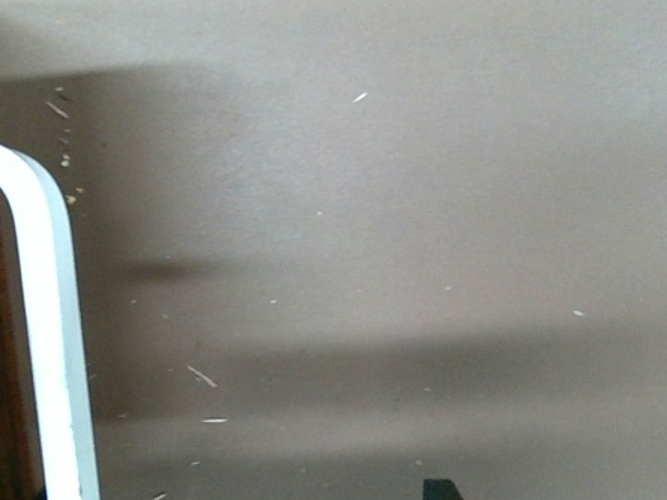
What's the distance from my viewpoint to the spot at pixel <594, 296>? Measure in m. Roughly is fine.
0.28 m
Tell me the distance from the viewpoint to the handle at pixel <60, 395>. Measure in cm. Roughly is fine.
12 cm
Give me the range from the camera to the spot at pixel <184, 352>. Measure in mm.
273 mm
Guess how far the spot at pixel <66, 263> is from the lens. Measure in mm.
129 mm
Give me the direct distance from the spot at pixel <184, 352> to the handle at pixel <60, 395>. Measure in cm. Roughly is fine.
15 cm
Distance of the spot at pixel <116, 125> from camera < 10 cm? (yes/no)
no
